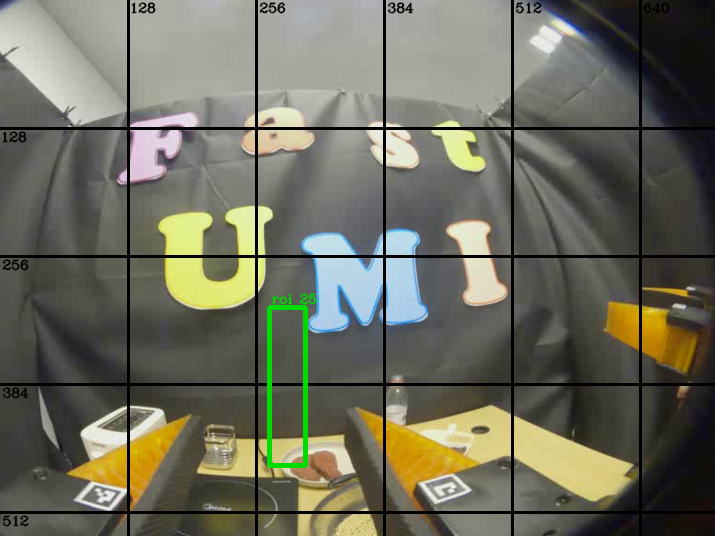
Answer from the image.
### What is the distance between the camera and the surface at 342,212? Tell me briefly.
Close to 98.1 cm.

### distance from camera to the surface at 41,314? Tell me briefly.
I'd say 56.5 cm.

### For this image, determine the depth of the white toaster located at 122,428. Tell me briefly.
I'd say 38.5 cm.

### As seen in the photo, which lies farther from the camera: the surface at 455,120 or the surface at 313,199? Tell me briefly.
The surface at 455,120 is the more distant one.

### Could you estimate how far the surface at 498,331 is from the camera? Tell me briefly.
I'd say 96.4 cm.

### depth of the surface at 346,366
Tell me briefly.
I'd say 84.3 cm.

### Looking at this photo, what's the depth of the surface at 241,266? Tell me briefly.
I'd estimate 83.3 cm.

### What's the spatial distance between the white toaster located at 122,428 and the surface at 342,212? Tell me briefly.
Close to 94.0 cm.

